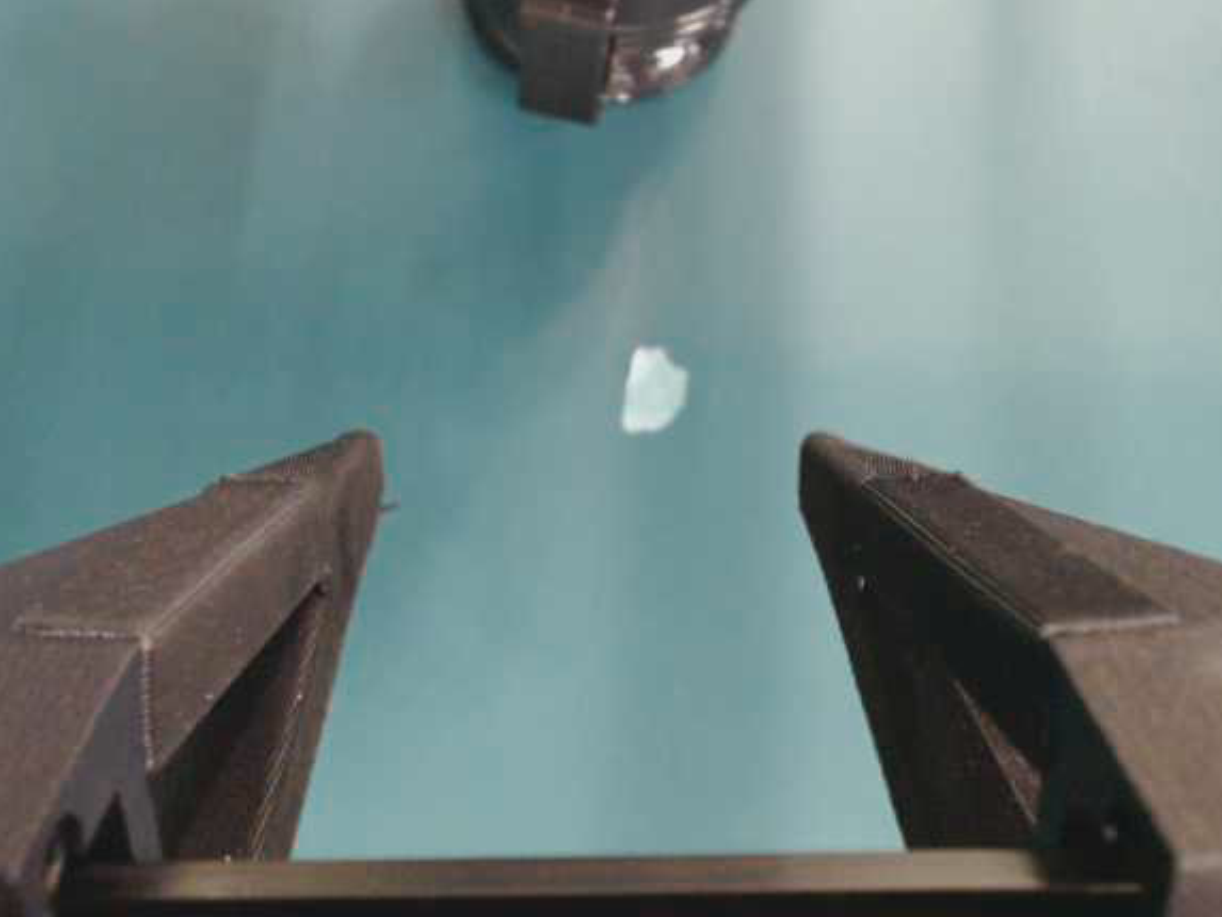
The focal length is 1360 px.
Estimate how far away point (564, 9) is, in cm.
23.3
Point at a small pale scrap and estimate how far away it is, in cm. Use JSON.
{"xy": [655, 382], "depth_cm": 27.7}
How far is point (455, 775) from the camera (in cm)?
24.8
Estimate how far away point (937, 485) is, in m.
0.138
